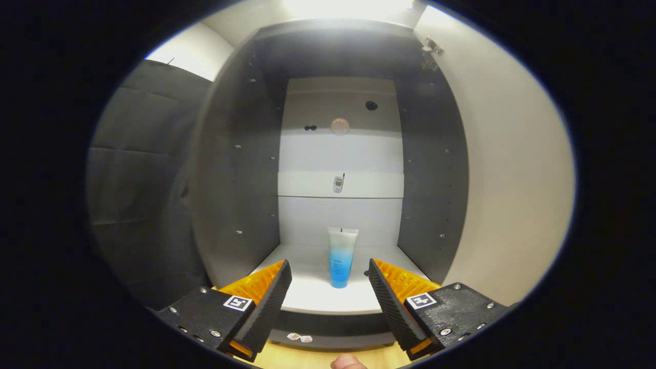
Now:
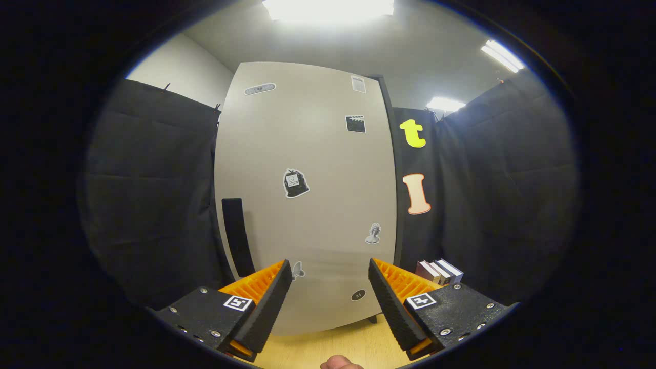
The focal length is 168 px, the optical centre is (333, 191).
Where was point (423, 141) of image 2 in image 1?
hidden
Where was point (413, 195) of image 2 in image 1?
hidden
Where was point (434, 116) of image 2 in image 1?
hidden
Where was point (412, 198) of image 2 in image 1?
hidden
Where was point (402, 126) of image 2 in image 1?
hidden
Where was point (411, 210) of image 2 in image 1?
hidden
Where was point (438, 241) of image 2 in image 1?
hidden
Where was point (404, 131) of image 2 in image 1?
hidden
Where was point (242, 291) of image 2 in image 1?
on the gripper
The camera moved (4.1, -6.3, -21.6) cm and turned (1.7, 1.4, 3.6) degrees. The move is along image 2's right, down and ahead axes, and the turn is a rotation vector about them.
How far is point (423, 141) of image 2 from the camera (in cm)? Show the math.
Match in image 1: hidden, so can't triangulate
Depth ≈ 105.2 cm
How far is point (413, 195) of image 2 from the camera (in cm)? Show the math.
Match in image 1: hidden, so can't triangulate
Depth ≈ 99.4 cm
